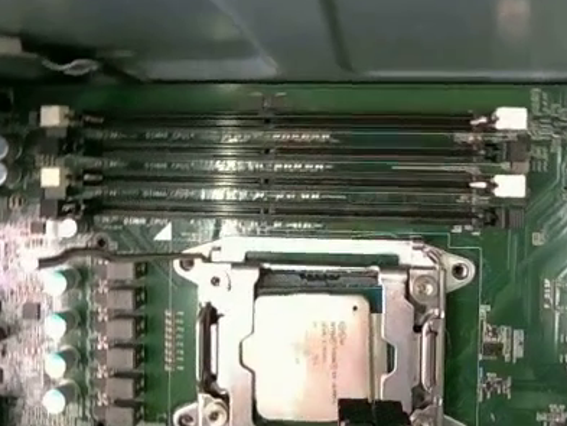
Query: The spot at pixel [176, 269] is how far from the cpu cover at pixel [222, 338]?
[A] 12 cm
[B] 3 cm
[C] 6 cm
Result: B
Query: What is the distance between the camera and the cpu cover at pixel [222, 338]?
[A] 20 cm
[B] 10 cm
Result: A
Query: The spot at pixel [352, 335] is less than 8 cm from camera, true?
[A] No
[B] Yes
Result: A
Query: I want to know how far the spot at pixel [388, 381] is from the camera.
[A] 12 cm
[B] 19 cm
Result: B
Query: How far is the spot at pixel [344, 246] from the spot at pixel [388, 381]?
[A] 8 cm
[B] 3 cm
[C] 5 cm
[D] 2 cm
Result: C
